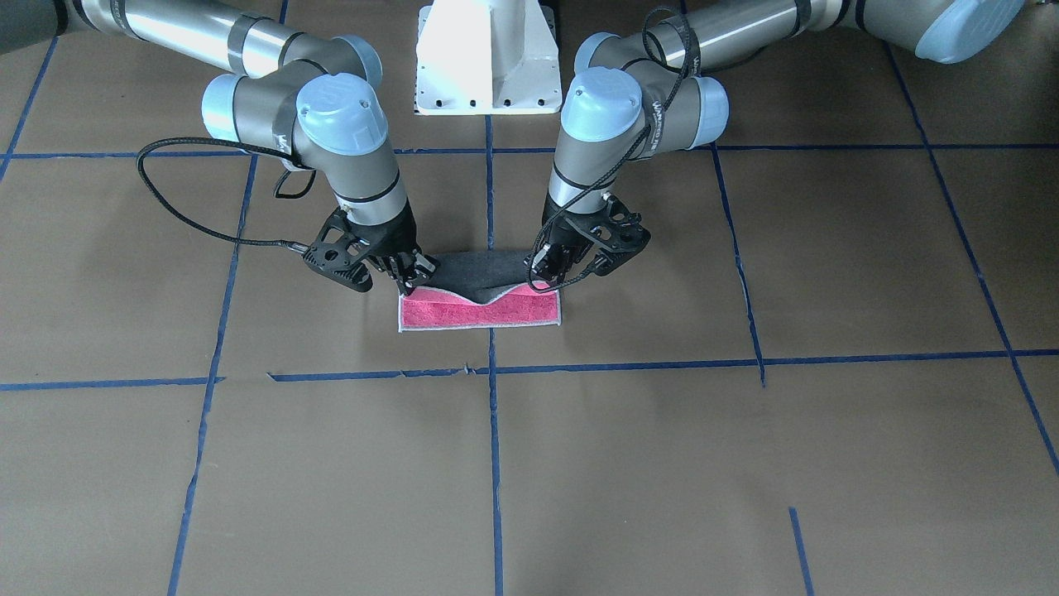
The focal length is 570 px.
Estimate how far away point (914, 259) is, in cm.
94.5
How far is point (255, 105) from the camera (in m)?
0.56
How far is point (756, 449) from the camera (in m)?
0.81
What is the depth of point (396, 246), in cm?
68.2
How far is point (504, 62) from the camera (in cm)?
102.0
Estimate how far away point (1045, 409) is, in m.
0.85
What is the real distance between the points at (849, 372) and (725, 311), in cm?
19.8
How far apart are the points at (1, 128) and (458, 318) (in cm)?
85.7
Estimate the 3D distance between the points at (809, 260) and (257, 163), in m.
0.93
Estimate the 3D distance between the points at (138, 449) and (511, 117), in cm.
76.9
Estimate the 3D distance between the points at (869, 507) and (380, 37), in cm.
112.6
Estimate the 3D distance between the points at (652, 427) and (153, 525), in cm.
66.7
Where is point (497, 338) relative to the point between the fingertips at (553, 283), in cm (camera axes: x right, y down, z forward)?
-8.2, 8.1, 0.5
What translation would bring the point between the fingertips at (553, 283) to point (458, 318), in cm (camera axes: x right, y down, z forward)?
-14.1, 5.2, 1.3
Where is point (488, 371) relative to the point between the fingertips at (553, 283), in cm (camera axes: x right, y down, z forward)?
-9.4, 12.8, -1.4
